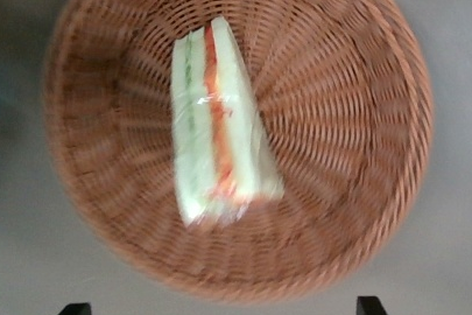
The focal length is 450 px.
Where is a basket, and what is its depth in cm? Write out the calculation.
Location: (358, 96)
Edges: (63, 178), (415, 37)
Apparent size = sqrt((415 - 63)^2 + (178 - 37)^2) = 379 px
Actual size ≈ 28.5 cm
Distance = focal length * actual size / apparent size = 450 * 28.5 / 379 = 33.8 cm
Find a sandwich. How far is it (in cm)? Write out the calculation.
Location: (218, 125)
Edges: (173, 136), (256, 109)
Apparent size = sqrt((256 - 173)^2 + (136 - 109)^2) = 87 px
Actual size ≈ 5.7 cm
Distance = focal length * actual size / apparent size = 450 * 5.7 / 87 = 29.5 cm
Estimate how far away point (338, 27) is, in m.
0.35
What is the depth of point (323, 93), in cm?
36.5
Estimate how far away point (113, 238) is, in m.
0.37
